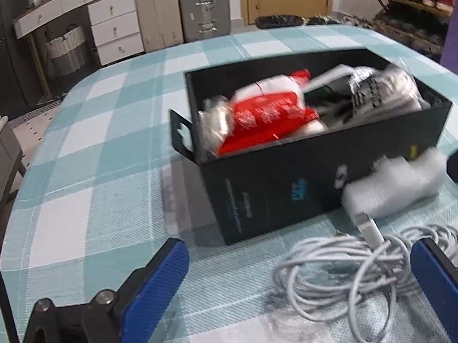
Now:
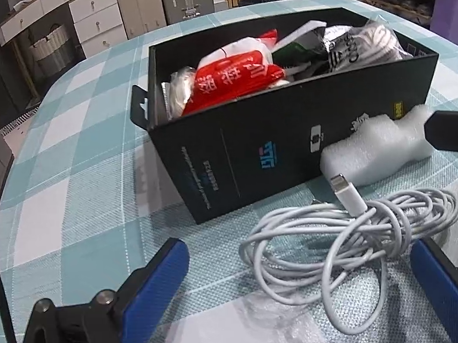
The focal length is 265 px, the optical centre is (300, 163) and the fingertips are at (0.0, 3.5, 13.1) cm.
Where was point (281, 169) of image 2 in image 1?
[307, 201]
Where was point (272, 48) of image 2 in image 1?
[304, 88]
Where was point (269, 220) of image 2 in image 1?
[301, 248]
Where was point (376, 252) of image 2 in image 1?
[388, 278]
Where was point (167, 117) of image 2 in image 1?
[205, 147]
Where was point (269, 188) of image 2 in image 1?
[294, 217]
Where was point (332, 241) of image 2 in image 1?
[354, 269]
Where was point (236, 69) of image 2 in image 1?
[276, 109]
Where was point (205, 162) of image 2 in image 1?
[244, 192]
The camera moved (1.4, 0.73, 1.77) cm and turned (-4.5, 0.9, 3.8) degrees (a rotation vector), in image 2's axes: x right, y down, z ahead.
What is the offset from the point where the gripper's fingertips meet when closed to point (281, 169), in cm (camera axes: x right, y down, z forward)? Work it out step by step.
Match in image 1: (307, 201)
Lens distortion: small
Corrected for the turn = (307, 201) rotated by (4.5, -0.9, -3.8) degrees = (305, 180)
Shift in x = 305 - 281 = 24 px
Pixels from centre = 305 - 300 = 5 px
Depth = (focal length × move right - pixels from centre × move ahead) / shift = (265 × 1.4 - 5 × 1.77) / 24 = (371 - 8.85) / 24 = 362.15 / 24 = 15.1 cm
Right of the camera = (x - centre x) × depth / focal length = (281 - 300) × 15.1 / 265 = -1.1 cm
Down from the camera = (y - centre y) × depth / focal length = (169 - 163) × 15.1 / 265 = 0.3 cm
Offset = (right, down, depth) - fingertips = (-1.1, 0.3, 15.1) - (0.0, 3.5, 13.1) = (-1.1, -3.2, 2.0) cm
Between the fingers? no
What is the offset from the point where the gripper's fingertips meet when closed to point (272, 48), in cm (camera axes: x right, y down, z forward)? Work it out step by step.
Match in image 1: (304, 88)
Lens distortion: too large to triangulate
Depth ≈ 16.2 cm
Right of the camera ≈ -1.9 cm
Down from the camera ≈ -7.5 cm
Offset = (right, down, depth) - fingertips = (-1.9, -7.5, 16.2) - (0.0, 3.5, 13.1) = (-1.9, -11.0, 3.1) cm
Between the fingers? no
